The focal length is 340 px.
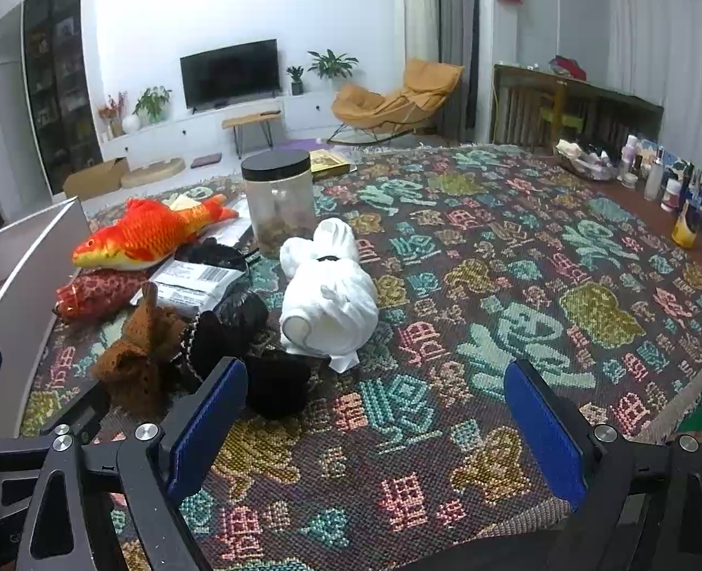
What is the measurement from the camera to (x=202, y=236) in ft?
1.52

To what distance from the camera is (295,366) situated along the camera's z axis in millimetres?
248

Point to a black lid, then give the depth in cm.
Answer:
(276, 166), 36.1 cm

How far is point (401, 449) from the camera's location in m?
0.22

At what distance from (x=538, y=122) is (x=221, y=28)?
2.75 metres

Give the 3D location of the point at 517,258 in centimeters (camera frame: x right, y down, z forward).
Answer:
(21.4, -3.3, 39.5)

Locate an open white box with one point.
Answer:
(16, 278)

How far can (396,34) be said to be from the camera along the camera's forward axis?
235.0cm

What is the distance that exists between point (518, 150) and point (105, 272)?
0.93 metres

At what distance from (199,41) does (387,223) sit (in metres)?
3.03

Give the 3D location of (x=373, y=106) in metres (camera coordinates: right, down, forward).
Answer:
(0.151, -1.326, 2.248)

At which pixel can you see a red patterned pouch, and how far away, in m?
[96, 293], 0.336 m

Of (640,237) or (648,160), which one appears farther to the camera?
(648,160)

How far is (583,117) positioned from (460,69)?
1.06 m

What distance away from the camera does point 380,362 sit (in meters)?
0.29

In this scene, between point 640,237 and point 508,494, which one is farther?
point 640,237

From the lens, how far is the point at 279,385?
23.9cm

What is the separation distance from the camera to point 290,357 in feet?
0.87

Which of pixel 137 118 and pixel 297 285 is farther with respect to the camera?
pixel 137 118

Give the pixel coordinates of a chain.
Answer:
(188, 346)

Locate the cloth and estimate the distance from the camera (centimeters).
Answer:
(514, 299), 33.2 centimeters

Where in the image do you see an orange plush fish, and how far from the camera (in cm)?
(150,233), 37.6 cm

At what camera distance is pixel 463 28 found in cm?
199.5
